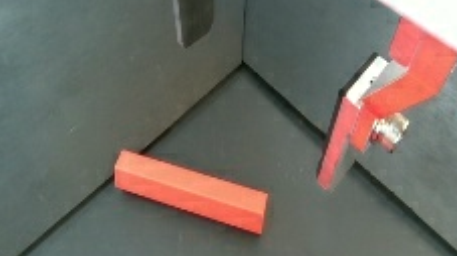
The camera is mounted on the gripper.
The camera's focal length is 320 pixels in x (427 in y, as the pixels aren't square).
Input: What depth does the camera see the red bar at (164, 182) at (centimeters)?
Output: 30.0 cm
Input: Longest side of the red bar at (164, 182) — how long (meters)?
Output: 0.149 m
